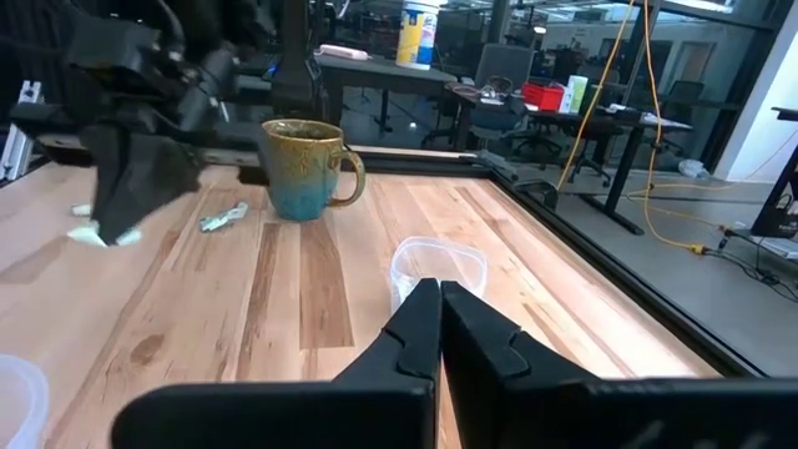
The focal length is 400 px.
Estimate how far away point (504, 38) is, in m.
3.469
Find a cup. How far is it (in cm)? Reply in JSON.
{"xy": [306, 154], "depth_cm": 46.7}
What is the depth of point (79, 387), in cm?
26.2
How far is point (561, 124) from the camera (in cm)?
265.7
